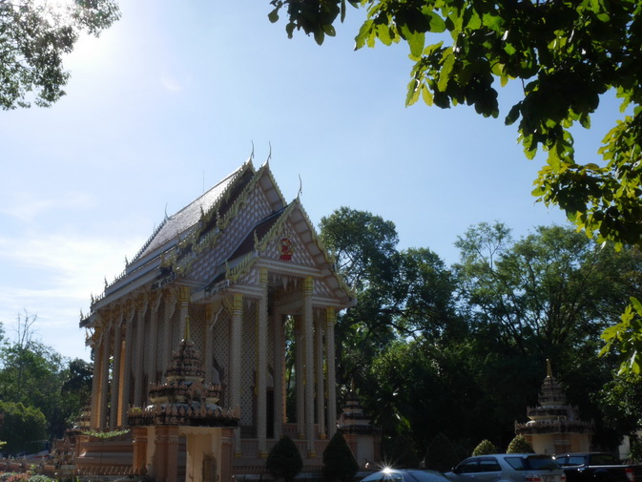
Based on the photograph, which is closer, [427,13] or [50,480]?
[427,13]

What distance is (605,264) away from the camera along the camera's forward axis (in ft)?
124

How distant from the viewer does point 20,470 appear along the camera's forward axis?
33971 mm

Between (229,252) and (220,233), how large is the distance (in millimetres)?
846

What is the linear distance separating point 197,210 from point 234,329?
33.1 ft

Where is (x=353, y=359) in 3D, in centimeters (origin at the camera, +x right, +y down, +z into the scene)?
(190, 705, 4097)

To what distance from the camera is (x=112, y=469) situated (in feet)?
69.5

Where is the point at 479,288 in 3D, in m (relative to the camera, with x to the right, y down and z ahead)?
(9.03, 2.78, 40.43)

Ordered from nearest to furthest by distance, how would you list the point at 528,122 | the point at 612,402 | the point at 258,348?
1. the point at 528,122
2. the point at 258,348
3. the point at 612,402

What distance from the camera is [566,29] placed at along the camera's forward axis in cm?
441

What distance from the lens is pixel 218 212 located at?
2873 cm

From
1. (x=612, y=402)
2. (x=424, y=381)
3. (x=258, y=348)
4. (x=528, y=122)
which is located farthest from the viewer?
(x=424, y=381)

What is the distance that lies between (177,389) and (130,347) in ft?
45.3

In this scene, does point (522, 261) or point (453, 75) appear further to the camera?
point (522, 261)

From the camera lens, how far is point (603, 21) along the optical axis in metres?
4.28

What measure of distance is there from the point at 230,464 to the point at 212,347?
10.4 meters

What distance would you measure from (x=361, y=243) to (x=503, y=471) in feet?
85.3

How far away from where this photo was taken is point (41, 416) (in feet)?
202

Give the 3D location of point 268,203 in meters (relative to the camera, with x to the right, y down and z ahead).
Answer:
(-2.30, -1.59, 29.97)

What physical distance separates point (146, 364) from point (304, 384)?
23.4 ft

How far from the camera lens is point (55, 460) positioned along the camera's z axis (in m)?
26.6

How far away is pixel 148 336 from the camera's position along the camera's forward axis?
29.4 metres
